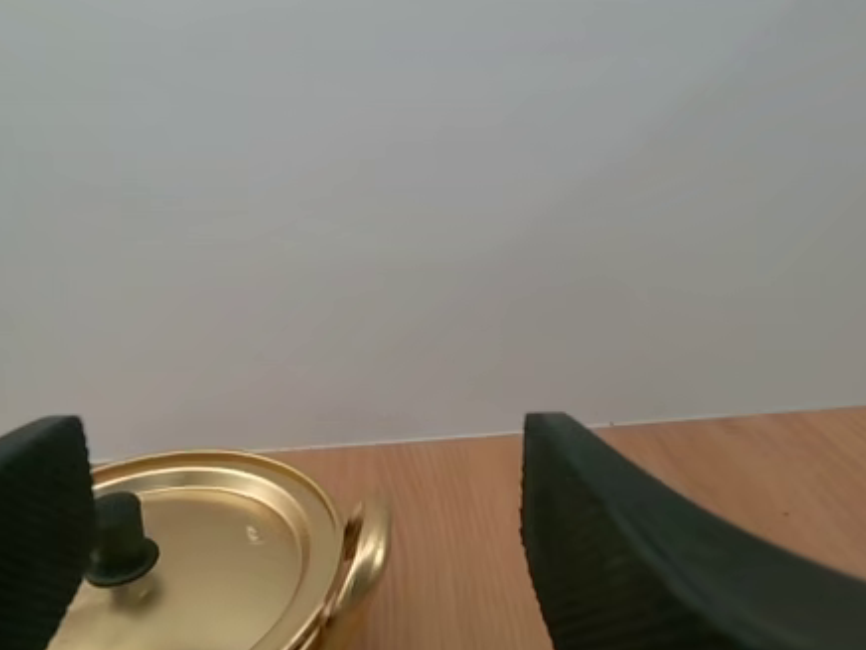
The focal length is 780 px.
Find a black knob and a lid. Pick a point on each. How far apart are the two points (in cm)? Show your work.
Black knob: pixel (126, 553), depth ≈ 28.0 cm
Lid: pixel (187, 611), depth ≈ 26.8 cm
Gap in the image plane ≈ 3.0 cm
Depth gap = 28.0 − 26.8 = 1.2 cm
Distance = √(gap in the image plane² + depth gap²) = √(3.0² + 1.2²) = 3.2 cm
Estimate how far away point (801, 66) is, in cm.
43.4
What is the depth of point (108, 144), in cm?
44.7
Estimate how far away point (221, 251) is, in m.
0.470
